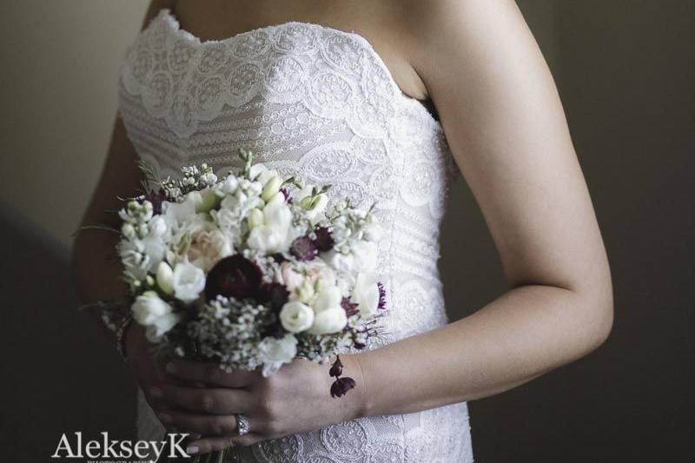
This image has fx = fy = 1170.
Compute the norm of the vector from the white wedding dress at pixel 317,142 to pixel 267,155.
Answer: 5.5 centimetres.
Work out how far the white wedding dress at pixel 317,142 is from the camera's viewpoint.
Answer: 118.9 centimetres.
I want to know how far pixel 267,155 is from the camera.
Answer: 120.1 centimetres.
